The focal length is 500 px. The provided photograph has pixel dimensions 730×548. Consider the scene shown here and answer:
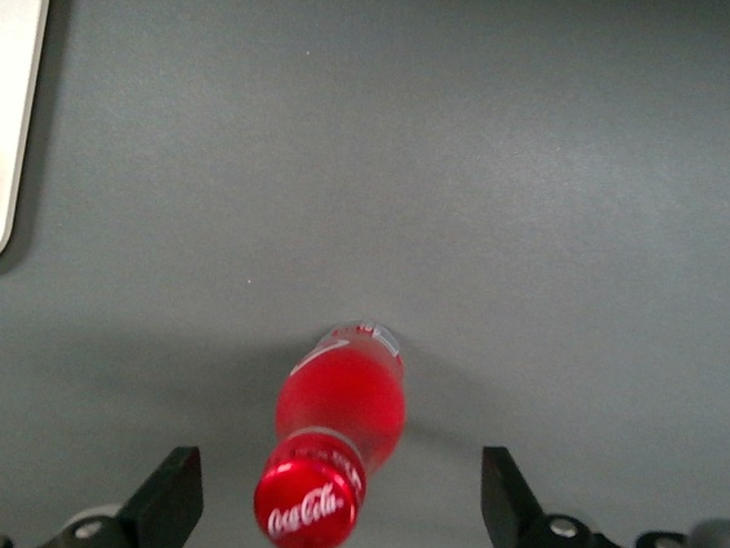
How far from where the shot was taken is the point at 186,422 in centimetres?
30.5

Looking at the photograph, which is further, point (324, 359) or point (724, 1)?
point (724, 1)

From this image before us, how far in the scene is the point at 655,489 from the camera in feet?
0.969

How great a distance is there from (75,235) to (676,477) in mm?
396

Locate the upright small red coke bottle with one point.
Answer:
(337, 428)

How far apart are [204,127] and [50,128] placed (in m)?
0.096

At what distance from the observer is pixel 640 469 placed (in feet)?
0.970

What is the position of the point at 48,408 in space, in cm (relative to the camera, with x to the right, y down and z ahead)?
(-19.9, 8.5, 30.9)

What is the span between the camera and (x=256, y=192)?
30.2 cm

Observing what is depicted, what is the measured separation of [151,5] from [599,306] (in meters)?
0.324

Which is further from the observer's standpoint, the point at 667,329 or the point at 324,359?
the point at 667,329

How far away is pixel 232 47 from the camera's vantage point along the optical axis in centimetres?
30.1

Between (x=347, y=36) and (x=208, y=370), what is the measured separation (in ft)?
0.717

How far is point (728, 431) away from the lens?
0.293 meters

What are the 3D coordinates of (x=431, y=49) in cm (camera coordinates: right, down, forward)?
(3.9, -13.3, 29.6)

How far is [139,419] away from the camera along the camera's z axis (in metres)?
0.306

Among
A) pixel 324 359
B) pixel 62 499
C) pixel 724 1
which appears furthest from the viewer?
pixel 62 499

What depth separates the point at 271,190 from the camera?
0.988 feet
